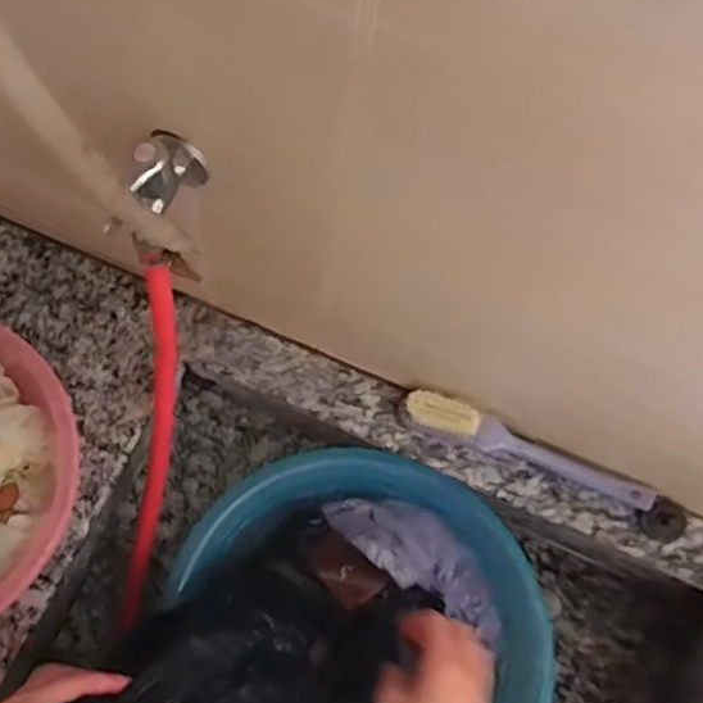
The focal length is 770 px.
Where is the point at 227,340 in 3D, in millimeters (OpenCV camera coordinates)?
(-124, -10, 740)

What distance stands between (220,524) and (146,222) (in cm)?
34.1

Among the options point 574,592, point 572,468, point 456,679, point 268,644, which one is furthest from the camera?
point 574,592

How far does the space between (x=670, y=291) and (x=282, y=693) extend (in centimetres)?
42.2

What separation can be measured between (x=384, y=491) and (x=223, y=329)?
23.0cm

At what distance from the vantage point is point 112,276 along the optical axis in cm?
75.2

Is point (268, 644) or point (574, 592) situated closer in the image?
point (268, 644)

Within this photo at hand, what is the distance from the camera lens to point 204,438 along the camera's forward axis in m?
0.867

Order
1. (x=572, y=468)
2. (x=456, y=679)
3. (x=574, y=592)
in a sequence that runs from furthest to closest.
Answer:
(x=574, y=592), (x=572, y=468), (x=456, y=679)

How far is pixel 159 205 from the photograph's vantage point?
510 millimetres

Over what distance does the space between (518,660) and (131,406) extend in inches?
16.88

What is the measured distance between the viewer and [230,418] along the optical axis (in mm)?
877

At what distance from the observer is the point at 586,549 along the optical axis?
84.4 cm

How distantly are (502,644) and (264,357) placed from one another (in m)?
0.352

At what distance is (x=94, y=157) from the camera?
15.68 inches

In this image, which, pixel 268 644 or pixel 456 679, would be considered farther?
pixel 268 644

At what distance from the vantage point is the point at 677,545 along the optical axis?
27.91 inches

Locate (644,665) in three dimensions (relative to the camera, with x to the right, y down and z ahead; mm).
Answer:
(297, 328, 835)

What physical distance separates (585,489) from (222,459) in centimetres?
38.1

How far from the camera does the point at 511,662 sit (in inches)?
28.67

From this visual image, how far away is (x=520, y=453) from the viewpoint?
0.722 m

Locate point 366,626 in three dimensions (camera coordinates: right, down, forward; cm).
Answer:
(1.1, 25.8, 71.2)

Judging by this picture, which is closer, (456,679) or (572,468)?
(456,679)
